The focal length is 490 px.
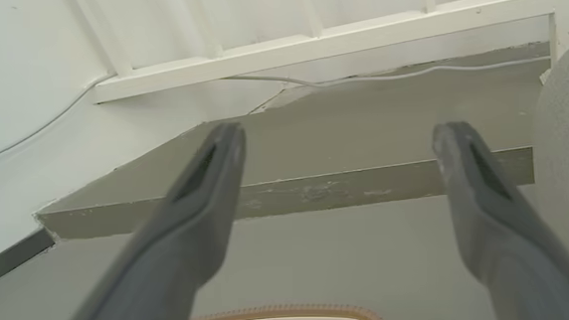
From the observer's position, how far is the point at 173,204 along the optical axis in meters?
0.090

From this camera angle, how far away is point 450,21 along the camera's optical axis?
740 millimetres

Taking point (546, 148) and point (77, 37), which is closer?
point (546, 148)

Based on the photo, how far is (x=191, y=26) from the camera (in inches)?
40.09

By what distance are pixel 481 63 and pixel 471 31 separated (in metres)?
0.077

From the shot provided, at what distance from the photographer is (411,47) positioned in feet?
3.300

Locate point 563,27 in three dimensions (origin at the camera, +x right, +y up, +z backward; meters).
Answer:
(0.445, 0.209, -0.714)

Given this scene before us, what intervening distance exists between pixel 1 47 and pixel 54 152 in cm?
22.2

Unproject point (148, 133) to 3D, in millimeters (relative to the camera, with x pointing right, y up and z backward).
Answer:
(-285, 60, -1072)

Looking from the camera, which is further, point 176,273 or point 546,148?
point 546,148

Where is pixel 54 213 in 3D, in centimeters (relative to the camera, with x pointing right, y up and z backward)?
(-44.4, -10.0, -100.7)

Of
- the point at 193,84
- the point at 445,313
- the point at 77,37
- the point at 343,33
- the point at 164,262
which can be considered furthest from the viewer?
the point at 193,84

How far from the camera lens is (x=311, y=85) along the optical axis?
109.5cm

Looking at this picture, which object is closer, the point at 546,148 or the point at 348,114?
the point at 546,148

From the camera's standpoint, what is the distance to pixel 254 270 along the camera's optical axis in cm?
79.8

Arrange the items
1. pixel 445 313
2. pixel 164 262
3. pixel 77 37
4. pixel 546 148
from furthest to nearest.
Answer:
pixel 77 37 > pixel 445 313 > pixel 546 148 > pixel 164 262

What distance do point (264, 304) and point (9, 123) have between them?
22.63 inches

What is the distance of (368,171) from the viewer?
2.588 ft

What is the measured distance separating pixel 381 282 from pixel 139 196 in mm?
489

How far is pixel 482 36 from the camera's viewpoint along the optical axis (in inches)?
37.57

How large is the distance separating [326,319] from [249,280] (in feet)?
0.898

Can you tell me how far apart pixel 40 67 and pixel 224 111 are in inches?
15.30

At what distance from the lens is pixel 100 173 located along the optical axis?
1052 millimetres
